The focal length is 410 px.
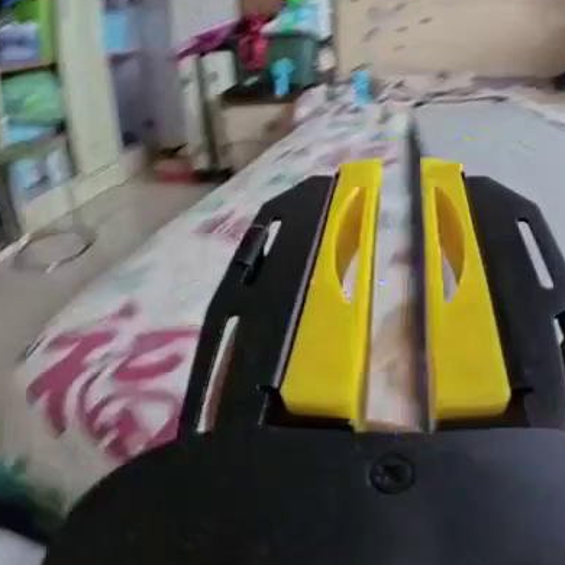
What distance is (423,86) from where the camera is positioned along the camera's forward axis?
8.929 ft

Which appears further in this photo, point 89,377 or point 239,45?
point 239,45

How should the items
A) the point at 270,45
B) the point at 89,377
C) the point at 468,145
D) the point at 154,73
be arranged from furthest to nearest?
1. the point at 154,73
2. the point at 270,45
3. the point at 468,145
4. the point at 89,377

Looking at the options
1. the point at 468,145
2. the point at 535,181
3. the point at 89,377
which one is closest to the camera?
the point at 89,377

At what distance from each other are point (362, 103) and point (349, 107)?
16.9cm

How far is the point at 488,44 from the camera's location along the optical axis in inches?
107.22

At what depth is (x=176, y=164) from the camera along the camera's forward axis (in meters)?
3.907

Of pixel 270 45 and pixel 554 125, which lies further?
pixel 270 45

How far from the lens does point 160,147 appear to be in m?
4.223

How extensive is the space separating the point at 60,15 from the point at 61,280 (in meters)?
2.360

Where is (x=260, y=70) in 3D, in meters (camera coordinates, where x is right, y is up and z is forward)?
(-0.263, 1.750, 3.175)

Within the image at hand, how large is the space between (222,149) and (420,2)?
2.213 m

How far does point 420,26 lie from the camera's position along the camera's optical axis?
2883mm

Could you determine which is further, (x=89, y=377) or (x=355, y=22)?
(x=355, y=22)

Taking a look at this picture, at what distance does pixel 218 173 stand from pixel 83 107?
4.783 ft

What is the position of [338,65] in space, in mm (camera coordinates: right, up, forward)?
(437, 1913, 3278)

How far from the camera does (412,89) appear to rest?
2706 millimetres

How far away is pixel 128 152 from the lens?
4.061 metres

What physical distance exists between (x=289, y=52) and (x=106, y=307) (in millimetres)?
2996

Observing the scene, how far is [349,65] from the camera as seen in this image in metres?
3.240

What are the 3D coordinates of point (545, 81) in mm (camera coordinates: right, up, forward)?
(2191, 1613, 2627)

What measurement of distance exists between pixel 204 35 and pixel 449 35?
2160 mm

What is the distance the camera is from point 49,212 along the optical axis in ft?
11.252
